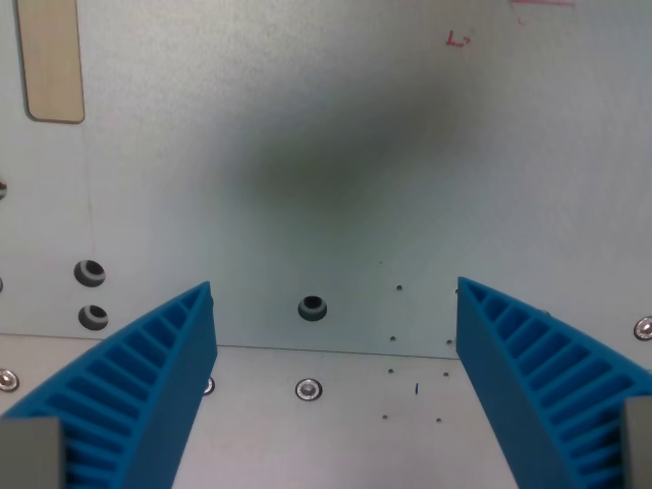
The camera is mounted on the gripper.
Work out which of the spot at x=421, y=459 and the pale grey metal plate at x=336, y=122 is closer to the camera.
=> The pale grey metal plate at x=336, y=122.
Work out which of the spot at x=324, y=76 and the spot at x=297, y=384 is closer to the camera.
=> The spot at x=324, y=76.
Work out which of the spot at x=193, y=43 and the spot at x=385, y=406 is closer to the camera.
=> The spot at x=193, y=43.
